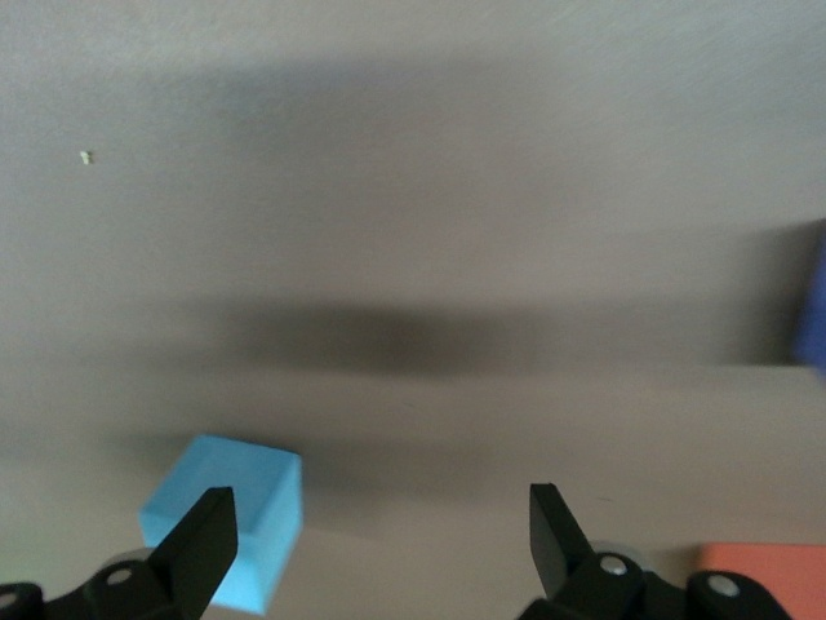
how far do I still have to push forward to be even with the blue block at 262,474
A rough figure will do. 4 inches
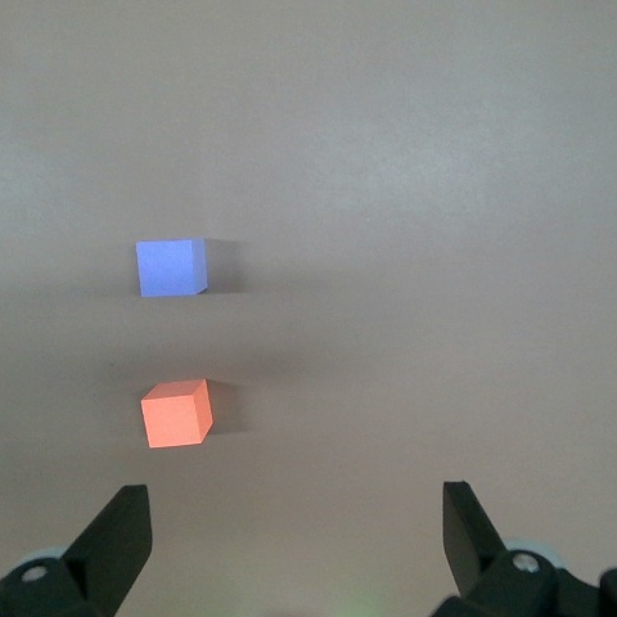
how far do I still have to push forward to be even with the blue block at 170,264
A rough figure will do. 15 inches
